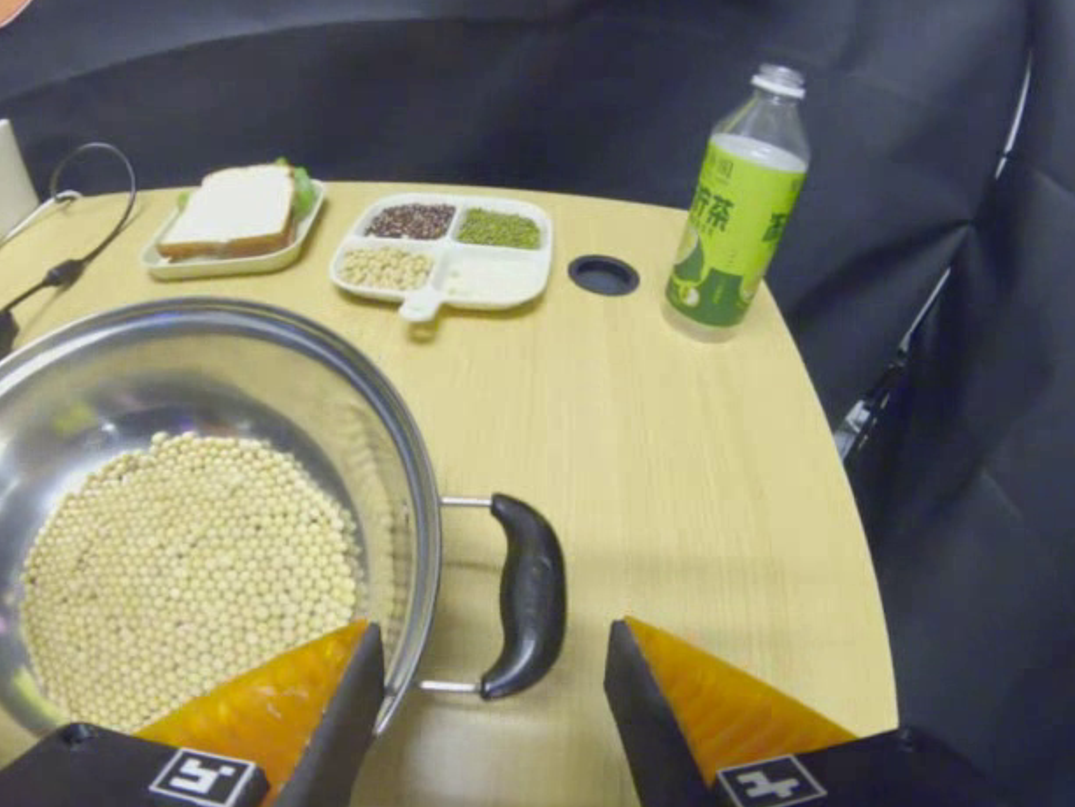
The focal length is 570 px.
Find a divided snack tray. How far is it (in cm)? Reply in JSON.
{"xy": [486, 276], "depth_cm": 38.9}
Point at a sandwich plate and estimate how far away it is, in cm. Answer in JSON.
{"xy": [276, 258], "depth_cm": 39.6}
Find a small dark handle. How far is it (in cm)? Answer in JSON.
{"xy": [533, 583], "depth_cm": 16.5}
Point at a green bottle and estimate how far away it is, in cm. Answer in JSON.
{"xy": [760, 149], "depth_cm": 26.0}
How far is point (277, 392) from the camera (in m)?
0.27
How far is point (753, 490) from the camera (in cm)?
27.7
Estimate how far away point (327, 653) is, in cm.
12.3
